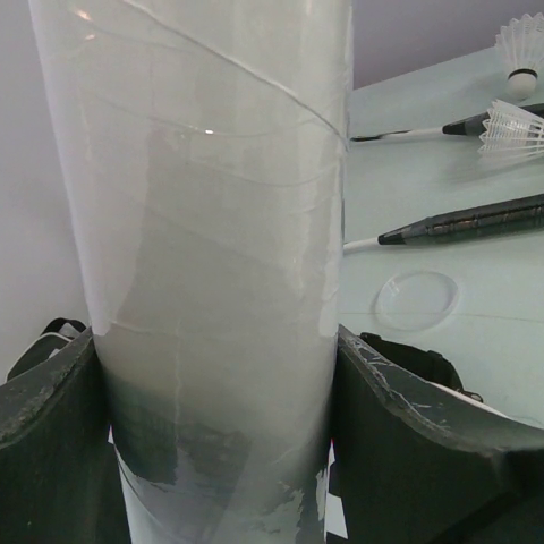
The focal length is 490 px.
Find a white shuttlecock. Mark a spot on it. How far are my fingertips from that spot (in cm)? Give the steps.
Where the fingertips would meet: at (225, 331), depth ≈ 14.9 cm
White shuttlecock: at (528, 39), depth ≈ 49.0 cm
Ahead = object depth - fingertip depth = 49.0 - 14.9 = 34.1 cm
Right of the fingertips ≈ 30.3 cm
Down from the fingertips ≈ -25.6 cm
Straight-line distance = √(ahead² + right² + down²) = √(34.1² + 30.3² + (-25.6)²) = 52.3 cm
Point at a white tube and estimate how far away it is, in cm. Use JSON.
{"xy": [198, 87], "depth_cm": 7.6}
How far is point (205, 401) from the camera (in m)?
0.100
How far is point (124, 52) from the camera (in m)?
0.075
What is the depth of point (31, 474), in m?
0.078
